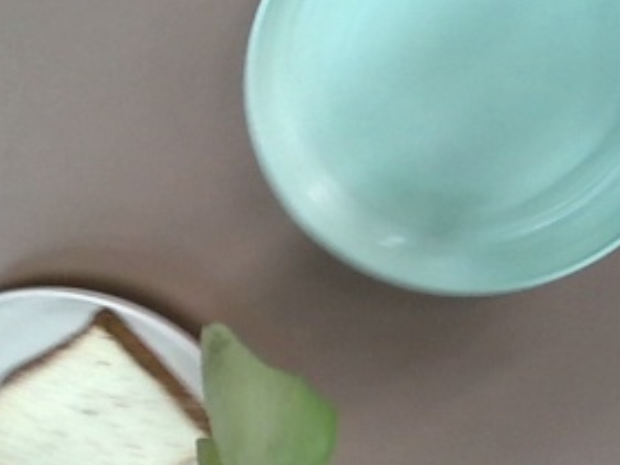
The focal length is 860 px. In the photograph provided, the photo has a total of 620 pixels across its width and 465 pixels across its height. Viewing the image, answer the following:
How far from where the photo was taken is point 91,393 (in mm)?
481

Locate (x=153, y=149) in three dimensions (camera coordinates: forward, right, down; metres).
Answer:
(0.422, -0.076, -0.041)

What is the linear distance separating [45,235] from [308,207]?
149mm

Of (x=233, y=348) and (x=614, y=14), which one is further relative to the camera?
(x=614, y=14)

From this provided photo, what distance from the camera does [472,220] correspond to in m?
0.41

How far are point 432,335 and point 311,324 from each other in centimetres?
6.5

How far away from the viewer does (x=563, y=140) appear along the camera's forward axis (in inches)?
15.39

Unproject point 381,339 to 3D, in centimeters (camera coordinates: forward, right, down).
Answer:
(46.2, 3.9, 5.8)

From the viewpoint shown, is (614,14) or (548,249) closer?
(614,14)

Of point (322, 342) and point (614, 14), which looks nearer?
point (614, 14)

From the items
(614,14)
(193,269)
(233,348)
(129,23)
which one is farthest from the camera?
(193,269)

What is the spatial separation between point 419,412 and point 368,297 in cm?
8.2

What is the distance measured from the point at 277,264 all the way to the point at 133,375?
10.4cm

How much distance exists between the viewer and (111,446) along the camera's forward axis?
1.637 ft

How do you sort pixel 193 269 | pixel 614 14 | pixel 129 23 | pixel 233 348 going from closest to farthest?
1. pixel 233 348
2. pixel 614 14
3. pixel 129 23
4. pixel 193 269

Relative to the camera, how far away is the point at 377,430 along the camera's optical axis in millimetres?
493

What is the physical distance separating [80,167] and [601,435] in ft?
1.04

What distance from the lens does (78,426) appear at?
0.49 m

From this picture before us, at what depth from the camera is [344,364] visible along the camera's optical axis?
0.47 m

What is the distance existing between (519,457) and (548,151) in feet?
0.64

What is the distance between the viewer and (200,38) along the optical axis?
0.39 meters

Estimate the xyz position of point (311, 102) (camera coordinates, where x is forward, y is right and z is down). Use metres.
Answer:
(0.388, 0.001, -0.058)

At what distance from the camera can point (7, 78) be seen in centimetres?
41.2
